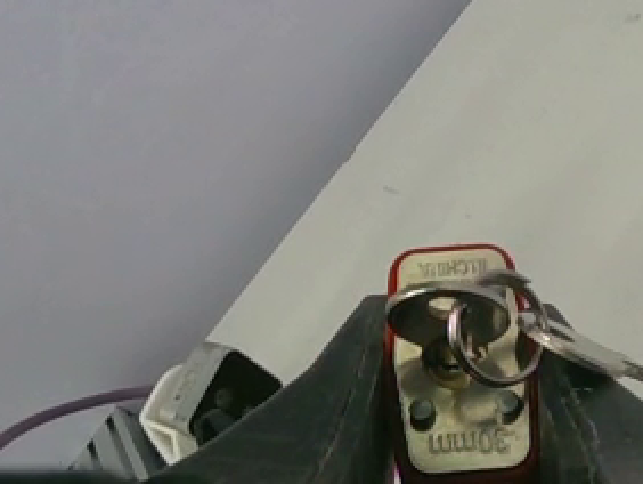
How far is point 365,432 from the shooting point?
98 mm

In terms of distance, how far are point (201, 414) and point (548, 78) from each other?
44.9 centimetres

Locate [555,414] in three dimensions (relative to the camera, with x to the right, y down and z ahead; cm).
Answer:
(2.6, 1.9, 9.6)

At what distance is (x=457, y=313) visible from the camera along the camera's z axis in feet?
0.377

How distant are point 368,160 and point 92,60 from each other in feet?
0.901

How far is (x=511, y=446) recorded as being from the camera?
112mm

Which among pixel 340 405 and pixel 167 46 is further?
pixel 167 46

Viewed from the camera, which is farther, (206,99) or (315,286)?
(206,99)

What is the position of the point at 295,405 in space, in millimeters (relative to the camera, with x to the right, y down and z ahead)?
(-3, 17, 98)

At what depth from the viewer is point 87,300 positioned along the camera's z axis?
3.043ft

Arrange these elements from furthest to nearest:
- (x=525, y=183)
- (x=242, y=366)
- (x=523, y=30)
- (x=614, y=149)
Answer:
(x=523, y=30), (x=525, y=183), (x=614, y=149), (x=242, y=366)

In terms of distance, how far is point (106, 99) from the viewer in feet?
2.916

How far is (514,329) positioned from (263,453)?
0.143ft

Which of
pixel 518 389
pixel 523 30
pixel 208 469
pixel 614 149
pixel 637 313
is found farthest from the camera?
pixel 523 30

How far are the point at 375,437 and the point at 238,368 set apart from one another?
0.300m

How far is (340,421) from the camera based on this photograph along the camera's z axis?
0.305 feet

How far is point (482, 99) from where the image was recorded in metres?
0.777

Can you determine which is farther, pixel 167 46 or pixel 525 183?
pixel 167 46

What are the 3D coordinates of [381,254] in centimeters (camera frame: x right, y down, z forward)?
(5.1, 1.0, 74.8)

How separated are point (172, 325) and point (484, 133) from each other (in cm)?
40.4

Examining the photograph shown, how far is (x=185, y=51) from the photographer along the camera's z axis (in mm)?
904

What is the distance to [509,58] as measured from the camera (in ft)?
2.571

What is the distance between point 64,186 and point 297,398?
2.728ft
